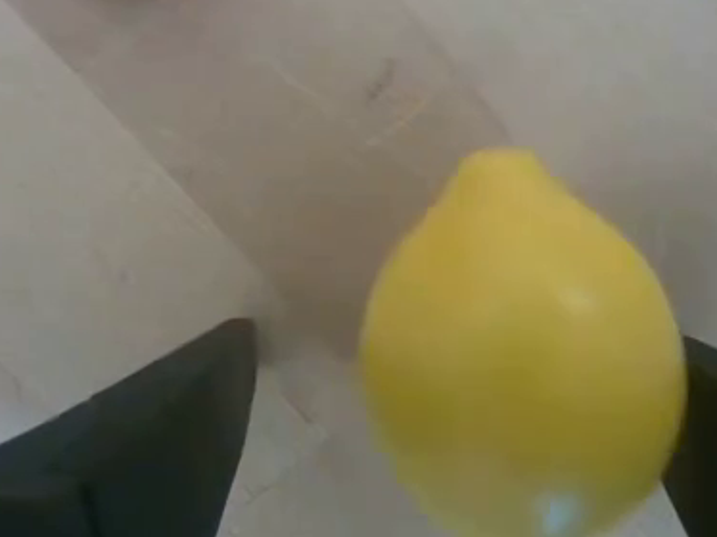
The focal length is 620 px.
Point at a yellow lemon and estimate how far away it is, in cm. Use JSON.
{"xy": [520, 351], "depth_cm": 7.2}
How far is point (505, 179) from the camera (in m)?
0.082
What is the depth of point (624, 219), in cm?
10.2
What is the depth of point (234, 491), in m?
0.110
